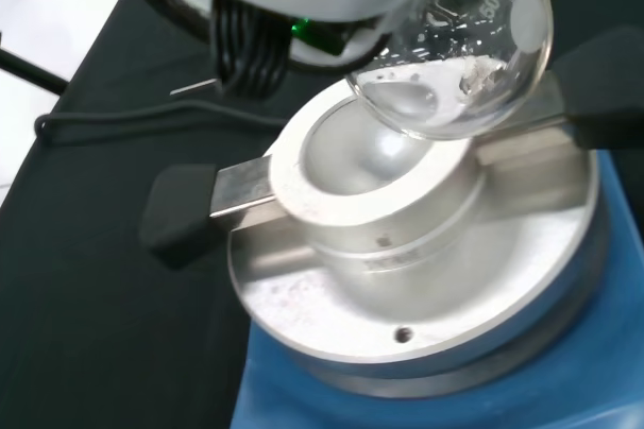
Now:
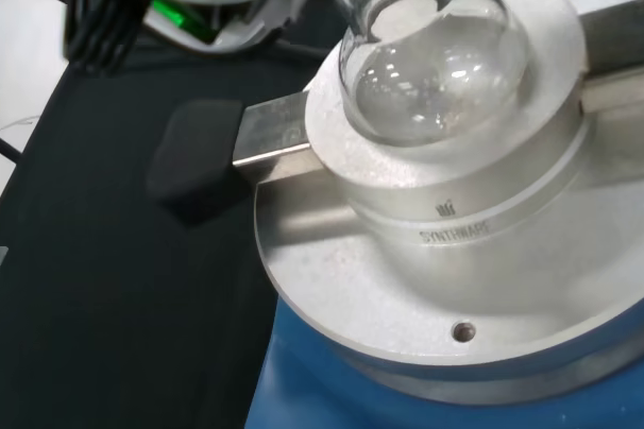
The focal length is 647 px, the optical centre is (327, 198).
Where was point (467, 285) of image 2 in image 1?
[404, 299]
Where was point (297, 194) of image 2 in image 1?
[264, 239]
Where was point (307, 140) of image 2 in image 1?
[272, 193]
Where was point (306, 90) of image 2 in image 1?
[268, 155]
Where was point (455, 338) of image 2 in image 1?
[396, 340]
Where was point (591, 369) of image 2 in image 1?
[504, 361]
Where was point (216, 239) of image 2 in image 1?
[186, 290]
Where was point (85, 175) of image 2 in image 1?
[57, 240]
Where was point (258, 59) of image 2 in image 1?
[218, 128]
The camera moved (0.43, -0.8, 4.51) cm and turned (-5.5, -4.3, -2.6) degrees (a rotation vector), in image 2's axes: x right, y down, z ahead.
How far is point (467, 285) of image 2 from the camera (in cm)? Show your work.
In image 1: (404, 299)
Lens distortion: small
Without the rotation = (404, 299) rotated by (5.5, 4.3, 2.6) degrees = (449, 241)
Disparity in y = 241 - 285 = -44 px
Pixels from centre = 241 - 198 = 43 px
Depth = (focal length × move down - pixels from centre × move ahead) / disparity = (647 × (-0.8) - 43 × 4.51) / (-44) = (-517.6 - 193.93) / (-44) = -711.53 / (-44) = 16.2 cm
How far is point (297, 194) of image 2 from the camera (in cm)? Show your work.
In image 1: (264, 239)
Lens distortion: small
Without the rotation = (264, 239) rotated by (5.5, 4.3, 2.6) degrees = (312, 175)
Disparity in y = 175 - 194 = -19 px
Pixels from centre = 175 - 198 = -23 px
Depth = (focal length × move down - pixels from centre × move ahead) / disparity = (647 × (-0.8) - (-23) × 4.51) / (-19) = (-517.6 - (-103.73)) / (-19) = -413.87 / (-19) = 21.8 cm
